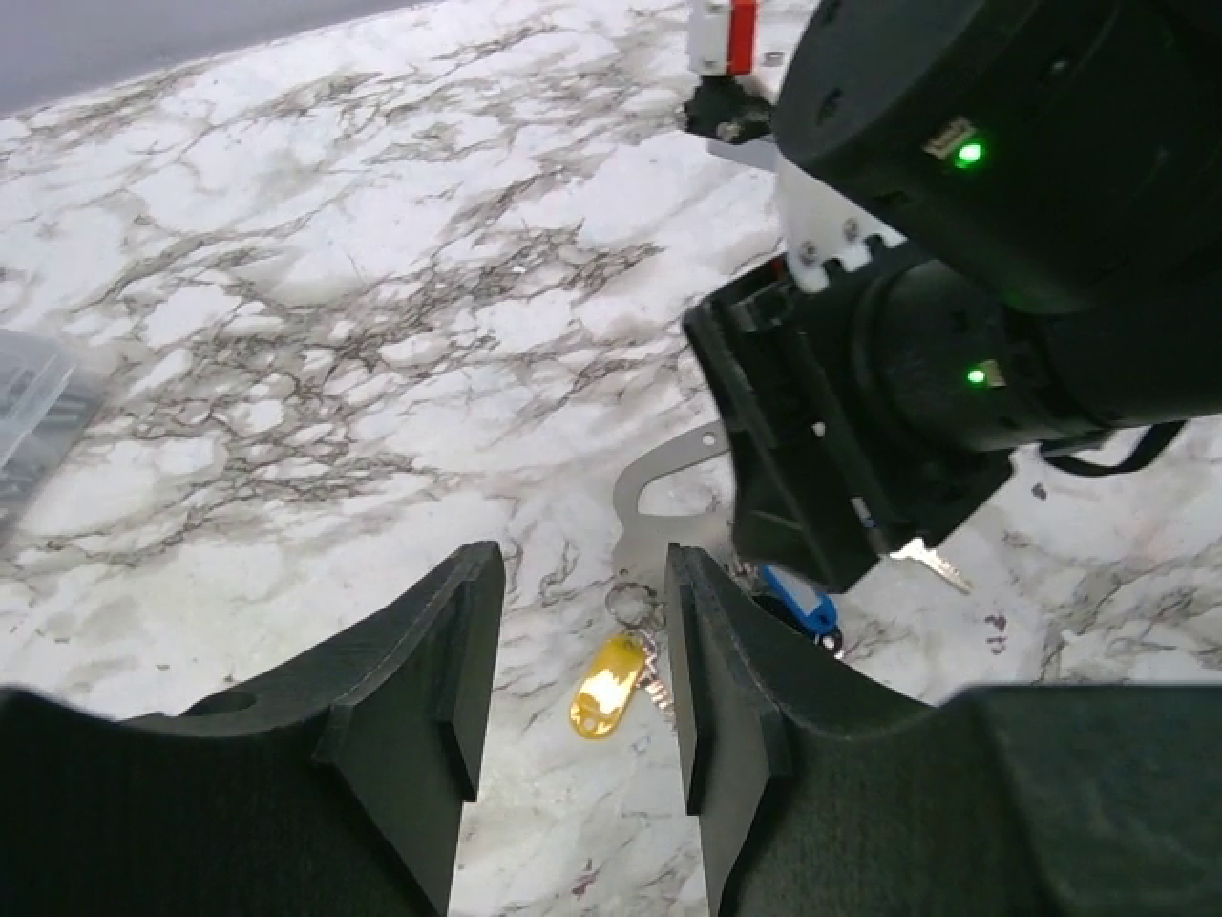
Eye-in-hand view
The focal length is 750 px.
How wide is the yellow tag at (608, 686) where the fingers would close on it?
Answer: 22 millimetres
